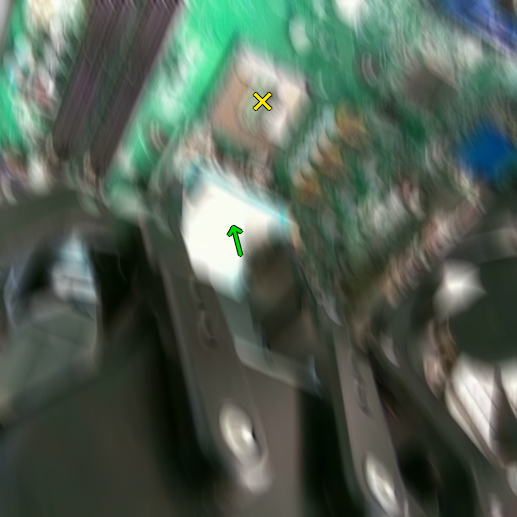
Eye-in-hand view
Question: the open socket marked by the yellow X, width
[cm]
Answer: 4.1 centimeters

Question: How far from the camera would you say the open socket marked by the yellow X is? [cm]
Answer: 20.6 centimeters

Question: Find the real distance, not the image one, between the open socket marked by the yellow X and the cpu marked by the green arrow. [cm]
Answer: 9.0 centimeters

